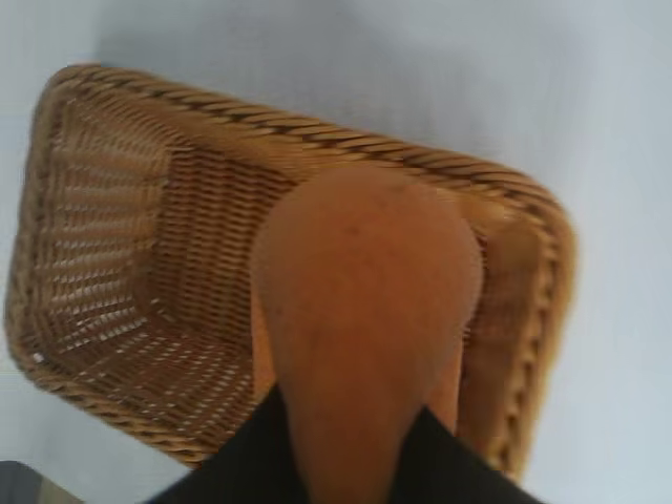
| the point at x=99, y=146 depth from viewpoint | 0.323 m |
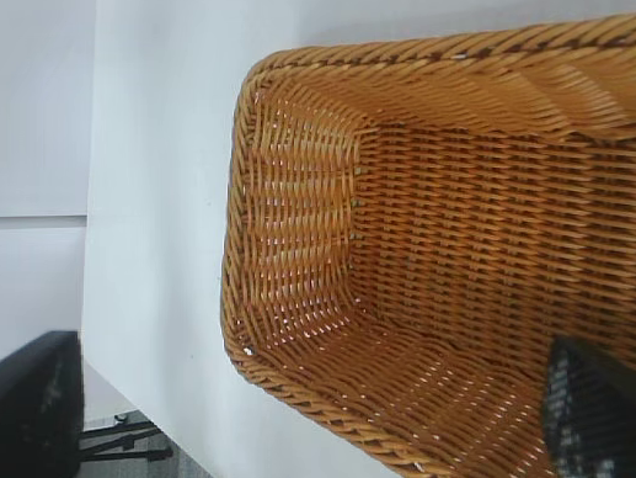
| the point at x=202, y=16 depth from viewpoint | 0.560 m |
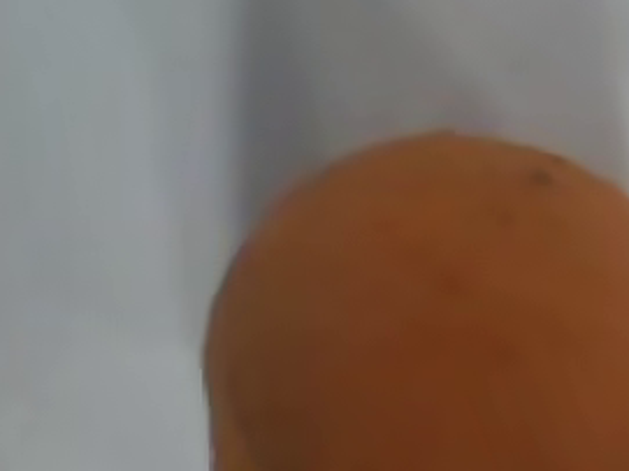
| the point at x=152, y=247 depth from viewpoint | 0.177 m |
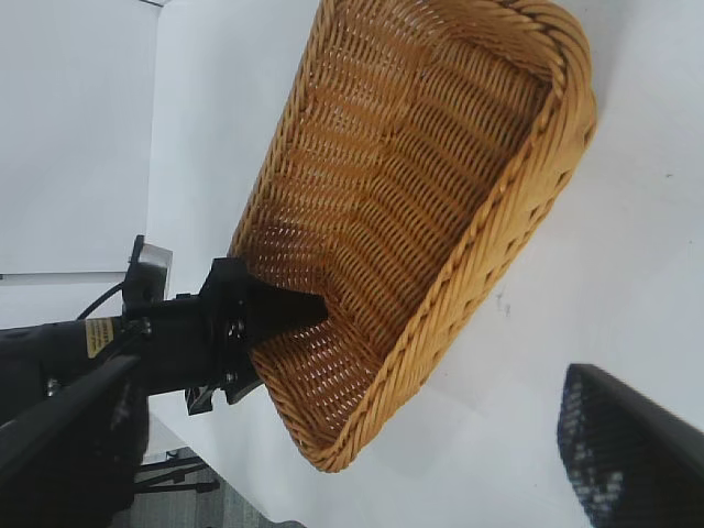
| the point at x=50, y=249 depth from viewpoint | 0.746 m |
